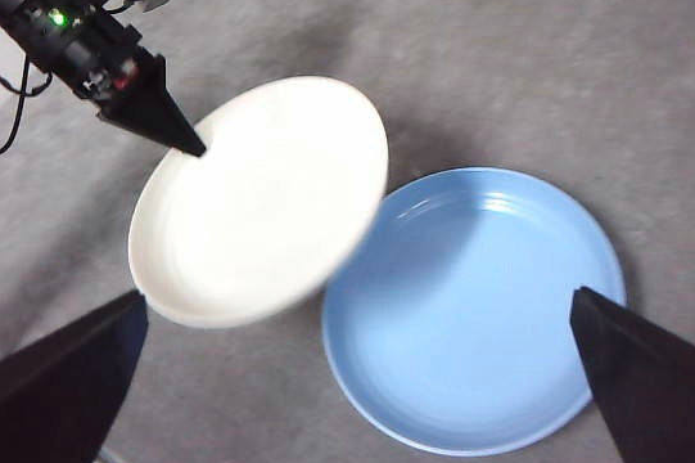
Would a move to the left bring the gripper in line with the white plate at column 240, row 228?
yes
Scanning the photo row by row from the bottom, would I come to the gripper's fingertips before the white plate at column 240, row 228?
Yes.
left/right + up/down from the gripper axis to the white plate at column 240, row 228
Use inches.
Shift 3.2 in left and 4.3 in down.
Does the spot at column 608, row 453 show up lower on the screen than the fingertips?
Yes.
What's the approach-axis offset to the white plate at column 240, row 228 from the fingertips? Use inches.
9.9 in along the approach axis.
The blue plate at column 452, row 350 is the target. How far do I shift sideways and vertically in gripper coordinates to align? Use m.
Move the gripper 0.063 m right and 0.184 m down.
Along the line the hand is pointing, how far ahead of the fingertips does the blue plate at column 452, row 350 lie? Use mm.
Approximately 215 mm.
